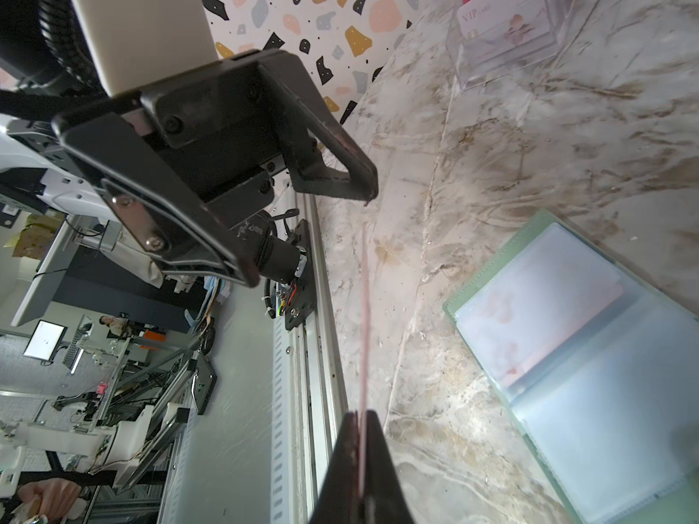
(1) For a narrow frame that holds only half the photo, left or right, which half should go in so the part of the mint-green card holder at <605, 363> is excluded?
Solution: left
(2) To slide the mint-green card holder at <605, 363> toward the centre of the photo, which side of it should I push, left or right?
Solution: right
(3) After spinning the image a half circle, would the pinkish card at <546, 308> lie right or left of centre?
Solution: left
